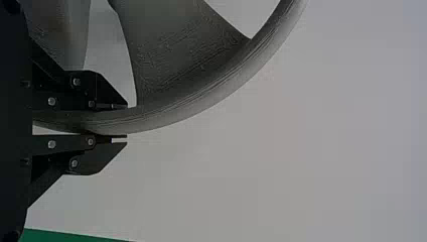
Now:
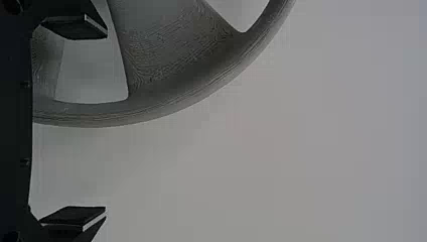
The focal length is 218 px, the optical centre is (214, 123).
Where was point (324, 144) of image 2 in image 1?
[297, 161]
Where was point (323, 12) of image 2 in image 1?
[301, 55]
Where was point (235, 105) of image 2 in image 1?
[226, 123]
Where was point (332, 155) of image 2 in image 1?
[304, 171]
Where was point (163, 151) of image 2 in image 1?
[165, 157]
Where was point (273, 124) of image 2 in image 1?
[256, 141]
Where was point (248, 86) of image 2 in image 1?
[238, 109]
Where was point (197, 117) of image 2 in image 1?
[195, 131]
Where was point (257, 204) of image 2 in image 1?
[239, 206]
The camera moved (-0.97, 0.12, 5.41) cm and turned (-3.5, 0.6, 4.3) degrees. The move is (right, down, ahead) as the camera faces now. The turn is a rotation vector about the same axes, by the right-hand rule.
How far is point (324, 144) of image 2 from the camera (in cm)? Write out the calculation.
Same point in image 1: (297, 161)
Lens distortion: small
Without the rotation = (297, 161) rotated by (3.5, -0.6, -4.3) degrees = (296, 141)
Parallax in x = 296 - 324 = -28 px
Pixels from centre = 296 - 214 = 82 px
Depth = (focal length * move right - pixels from centre * move ahead) / parallax = (218 * (-0.97) - 82 * 5.41) / (-28) = (-211.46 - 443.62) / (-28) = -655.08 / (-28) = 23.4 cm
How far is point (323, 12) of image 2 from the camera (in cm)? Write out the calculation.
Same point in image 1: (301, 55)
Lens distortion: small
Without the rotation = (301, 55) rotated by (3.5, -0.6, -4.3) degrees = (294, 34)
Parallax in x = 294 - 323 = -29 px
Pixels from centre = 294 - 214 = 80 px
Depth = (focal length * move right - pixels from centre * move ahead) / parallax = (218 * (-0.97) - 80 * 5.41) / (-29) = (-211.46 - 432.8) / (-29) = -644.26 / (-29) = 22.2 cm
